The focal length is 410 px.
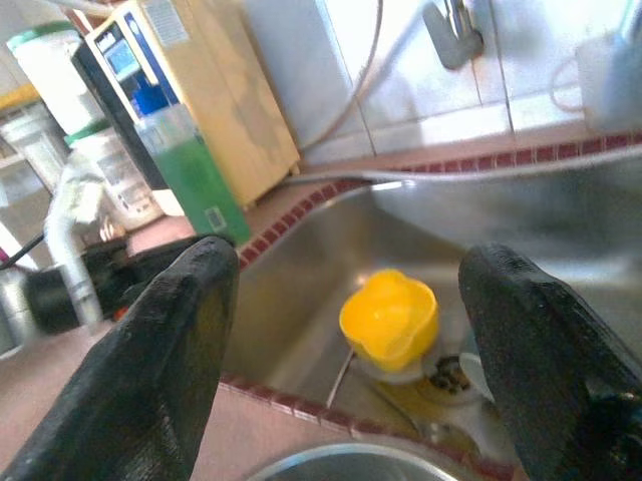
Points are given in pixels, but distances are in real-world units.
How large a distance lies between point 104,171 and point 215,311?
0.74 metres

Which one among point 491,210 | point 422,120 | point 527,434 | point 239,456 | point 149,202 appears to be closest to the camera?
point 527,434

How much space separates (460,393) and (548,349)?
370mm

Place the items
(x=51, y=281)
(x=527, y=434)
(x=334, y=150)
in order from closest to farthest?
1. (x=527, y=434)
2. (x=51, y=281)
3. (x=334, y=150)

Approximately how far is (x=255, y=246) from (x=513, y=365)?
42.1 centimetres

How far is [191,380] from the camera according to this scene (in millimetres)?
69

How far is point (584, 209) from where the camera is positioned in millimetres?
397

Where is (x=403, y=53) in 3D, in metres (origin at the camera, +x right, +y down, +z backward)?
(0.101, -0.225, -0.499)

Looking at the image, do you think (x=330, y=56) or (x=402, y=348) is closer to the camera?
(x=402, y=348)

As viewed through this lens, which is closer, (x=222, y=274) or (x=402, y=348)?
(x=222, y=274)

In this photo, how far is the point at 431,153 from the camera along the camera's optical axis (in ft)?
1.71

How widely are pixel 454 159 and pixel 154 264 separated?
350 mm

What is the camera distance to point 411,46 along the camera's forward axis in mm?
489

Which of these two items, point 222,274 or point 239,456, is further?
point 239,456

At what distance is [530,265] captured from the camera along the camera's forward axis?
0.270ft

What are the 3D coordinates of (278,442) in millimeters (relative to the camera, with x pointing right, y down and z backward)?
(-24, 112, -218)

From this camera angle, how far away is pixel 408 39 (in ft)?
1.60

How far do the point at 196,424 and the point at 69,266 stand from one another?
233 mm

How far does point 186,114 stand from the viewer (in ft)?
1.44

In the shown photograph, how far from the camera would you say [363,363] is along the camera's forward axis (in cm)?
44.7

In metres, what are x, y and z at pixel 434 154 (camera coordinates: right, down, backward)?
(0.143, -0.102, -0.513)

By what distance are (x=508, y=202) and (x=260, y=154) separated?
32.6 centimetres

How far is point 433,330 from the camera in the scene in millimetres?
419
